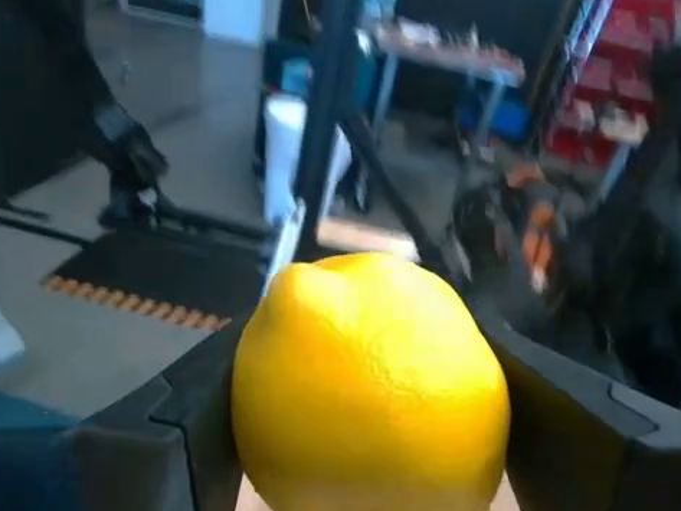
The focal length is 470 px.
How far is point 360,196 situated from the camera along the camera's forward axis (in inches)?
105.70

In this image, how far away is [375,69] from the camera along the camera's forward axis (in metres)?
2.452

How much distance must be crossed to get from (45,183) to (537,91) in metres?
3.303

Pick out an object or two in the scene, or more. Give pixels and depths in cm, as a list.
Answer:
- round yellow fruit (366,386): 7.1 cm

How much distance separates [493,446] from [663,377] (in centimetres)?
15.9

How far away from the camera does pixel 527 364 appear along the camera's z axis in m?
0.083

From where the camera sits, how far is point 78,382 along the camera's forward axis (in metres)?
1.331

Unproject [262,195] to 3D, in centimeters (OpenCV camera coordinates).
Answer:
(-42.2, -32.7, 252.2)

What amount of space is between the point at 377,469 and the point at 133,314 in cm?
168.8

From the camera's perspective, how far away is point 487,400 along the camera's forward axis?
0.076 metres

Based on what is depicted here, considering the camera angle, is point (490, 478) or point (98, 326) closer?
point (490, 478)

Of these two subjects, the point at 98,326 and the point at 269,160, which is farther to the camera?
the point at 269,160

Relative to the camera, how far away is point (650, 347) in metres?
0.196

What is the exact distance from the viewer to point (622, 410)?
0.067 meters

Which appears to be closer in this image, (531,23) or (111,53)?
(531,23)

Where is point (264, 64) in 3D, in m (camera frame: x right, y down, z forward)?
(-0.399, -0.997, 2.425)

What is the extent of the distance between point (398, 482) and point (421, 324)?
0.024m

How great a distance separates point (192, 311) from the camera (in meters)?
1.550
